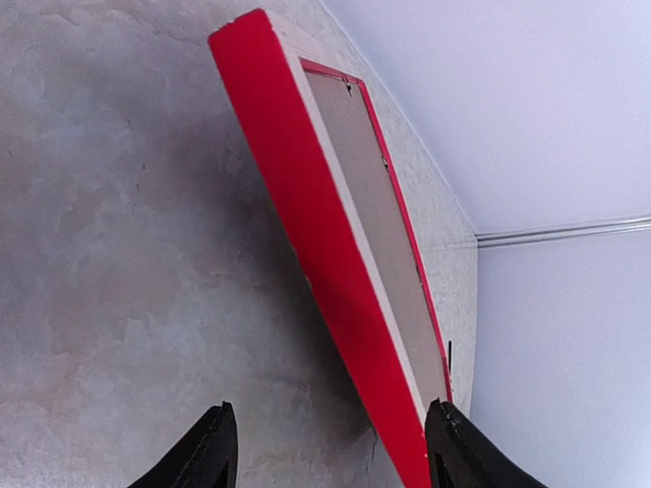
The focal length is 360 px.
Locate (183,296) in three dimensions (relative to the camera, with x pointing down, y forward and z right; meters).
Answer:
(0.030, 0.198, -0.084)

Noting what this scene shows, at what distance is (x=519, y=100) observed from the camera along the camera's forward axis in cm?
48.0

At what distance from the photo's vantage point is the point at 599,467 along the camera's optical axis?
540 millimetres

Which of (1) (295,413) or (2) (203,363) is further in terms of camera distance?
(1) (295,413)

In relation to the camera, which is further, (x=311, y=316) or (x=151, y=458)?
(x=311, y=316)

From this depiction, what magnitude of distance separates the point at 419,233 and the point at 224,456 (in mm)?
480

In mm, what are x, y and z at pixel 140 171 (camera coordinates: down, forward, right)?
(-41, 181, -104)

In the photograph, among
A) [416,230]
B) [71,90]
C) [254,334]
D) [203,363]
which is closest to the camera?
[71,90]

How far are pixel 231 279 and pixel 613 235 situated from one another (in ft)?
3.143

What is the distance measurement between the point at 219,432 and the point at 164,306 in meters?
0.126

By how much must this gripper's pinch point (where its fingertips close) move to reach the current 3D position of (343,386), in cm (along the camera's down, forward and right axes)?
(8.3, 22.7, 1.5)

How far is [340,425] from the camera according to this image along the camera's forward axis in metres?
0.310

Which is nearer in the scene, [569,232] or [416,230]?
[416,230]

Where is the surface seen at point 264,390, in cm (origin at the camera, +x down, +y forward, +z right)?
(10.5, 24.1, -4.4)

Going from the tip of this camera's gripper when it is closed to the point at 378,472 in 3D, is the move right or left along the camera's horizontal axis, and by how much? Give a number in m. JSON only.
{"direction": "right", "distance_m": 0.060}

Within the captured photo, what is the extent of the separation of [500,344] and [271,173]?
2.846 ft

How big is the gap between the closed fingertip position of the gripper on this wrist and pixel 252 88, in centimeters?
12.2

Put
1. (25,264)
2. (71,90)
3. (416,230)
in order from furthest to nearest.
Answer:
(416,230) > (71,90) > (25,264)

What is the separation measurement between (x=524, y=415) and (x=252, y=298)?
79.6 centimetres

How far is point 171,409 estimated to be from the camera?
178mm

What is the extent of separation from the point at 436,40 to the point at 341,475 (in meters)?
0.534

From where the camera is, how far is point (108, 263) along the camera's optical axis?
0.162m

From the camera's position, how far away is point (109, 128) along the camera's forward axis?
16.5 centimetres

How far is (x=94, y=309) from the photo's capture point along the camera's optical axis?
0.498 feet

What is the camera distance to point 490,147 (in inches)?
23.71

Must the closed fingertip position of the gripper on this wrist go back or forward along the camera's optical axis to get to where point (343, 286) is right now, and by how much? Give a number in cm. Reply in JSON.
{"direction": "forward", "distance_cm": 7.0}

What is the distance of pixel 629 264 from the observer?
68.2 centimetres
